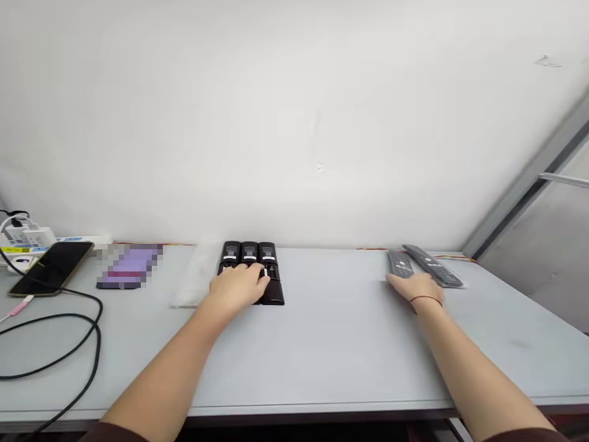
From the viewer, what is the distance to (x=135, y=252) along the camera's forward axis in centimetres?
51.6

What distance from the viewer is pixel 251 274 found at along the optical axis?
1.224ft

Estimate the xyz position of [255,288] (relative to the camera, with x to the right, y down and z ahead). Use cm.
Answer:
(-5.9, 13.0, 35.9)

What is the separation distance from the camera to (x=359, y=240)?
0.676 meters

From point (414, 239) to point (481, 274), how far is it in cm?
16.2

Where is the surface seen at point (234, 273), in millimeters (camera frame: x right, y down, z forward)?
(-91, 102, 361)

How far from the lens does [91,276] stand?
418 mm

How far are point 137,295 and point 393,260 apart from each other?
54.3cm

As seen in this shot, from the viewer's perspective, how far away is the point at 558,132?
564mm

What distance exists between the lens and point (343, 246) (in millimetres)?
667

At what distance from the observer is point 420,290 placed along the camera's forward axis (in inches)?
18.07

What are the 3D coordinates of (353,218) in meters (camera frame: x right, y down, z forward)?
(0.143, -0.008, 0.658)

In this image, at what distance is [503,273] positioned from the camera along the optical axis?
75.7cm

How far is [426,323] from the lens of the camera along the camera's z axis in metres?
0.411
